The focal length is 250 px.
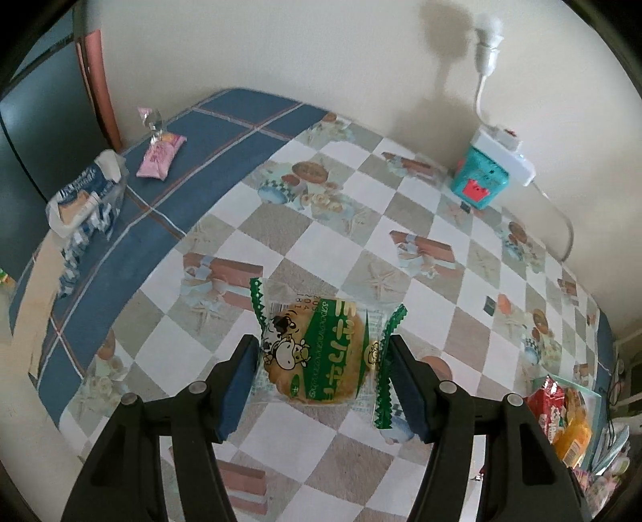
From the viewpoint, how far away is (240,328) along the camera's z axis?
0.708 ft

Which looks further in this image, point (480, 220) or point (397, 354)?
point (480, 220)

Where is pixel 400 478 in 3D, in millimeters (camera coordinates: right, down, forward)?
(77, 194, 168)

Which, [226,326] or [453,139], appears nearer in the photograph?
[226,326]

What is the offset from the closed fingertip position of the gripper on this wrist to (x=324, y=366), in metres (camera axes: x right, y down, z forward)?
(0.002, 0.001, -0.036)

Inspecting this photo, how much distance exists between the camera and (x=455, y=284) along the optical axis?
271 millimetres

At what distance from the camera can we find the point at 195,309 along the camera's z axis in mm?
216

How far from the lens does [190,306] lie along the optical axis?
0.710 feet

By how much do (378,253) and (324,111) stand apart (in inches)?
13.13

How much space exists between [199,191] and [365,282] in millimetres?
236

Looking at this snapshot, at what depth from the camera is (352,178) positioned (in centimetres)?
32.5

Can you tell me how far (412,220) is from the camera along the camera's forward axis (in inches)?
12.05

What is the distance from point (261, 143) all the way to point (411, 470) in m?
0.47

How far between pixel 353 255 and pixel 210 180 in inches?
8.45

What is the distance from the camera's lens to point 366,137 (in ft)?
1.24

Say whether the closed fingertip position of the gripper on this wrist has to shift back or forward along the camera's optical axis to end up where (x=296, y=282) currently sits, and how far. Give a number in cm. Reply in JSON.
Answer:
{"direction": "forward", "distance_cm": 11.4}

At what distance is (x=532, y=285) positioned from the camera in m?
0.30

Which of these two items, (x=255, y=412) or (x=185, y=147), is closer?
(x=255, y=412)

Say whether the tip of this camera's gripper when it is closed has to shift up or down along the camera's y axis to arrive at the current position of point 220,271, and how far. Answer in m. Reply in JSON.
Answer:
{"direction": "up", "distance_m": 0.039}

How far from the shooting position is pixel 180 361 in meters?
0.19

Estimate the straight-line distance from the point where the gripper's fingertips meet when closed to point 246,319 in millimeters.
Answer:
113

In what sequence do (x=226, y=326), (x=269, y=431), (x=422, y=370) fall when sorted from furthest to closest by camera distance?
(x=226, y=326) → (x=269, y=431) → (x=422, y=370)

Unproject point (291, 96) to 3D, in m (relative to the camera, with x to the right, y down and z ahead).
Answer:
(-0.059, -0.379, 0.417)

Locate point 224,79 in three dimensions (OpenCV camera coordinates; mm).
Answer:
(-233, -483, 428)

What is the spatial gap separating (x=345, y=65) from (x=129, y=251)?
17.70 inches

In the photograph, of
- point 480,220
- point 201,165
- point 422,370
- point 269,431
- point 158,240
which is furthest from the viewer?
point 480,220

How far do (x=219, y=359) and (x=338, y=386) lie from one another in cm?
14.9
